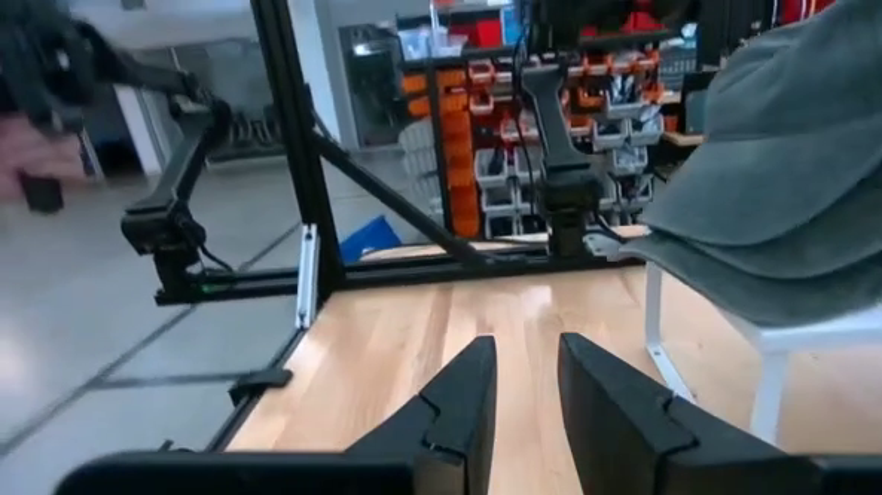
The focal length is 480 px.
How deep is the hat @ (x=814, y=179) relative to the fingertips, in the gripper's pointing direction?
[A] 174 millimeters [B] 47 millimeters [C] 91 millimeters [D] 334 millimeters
A
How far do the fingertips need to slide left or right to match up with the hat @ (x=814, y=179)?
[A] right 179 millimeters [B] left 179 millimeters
A
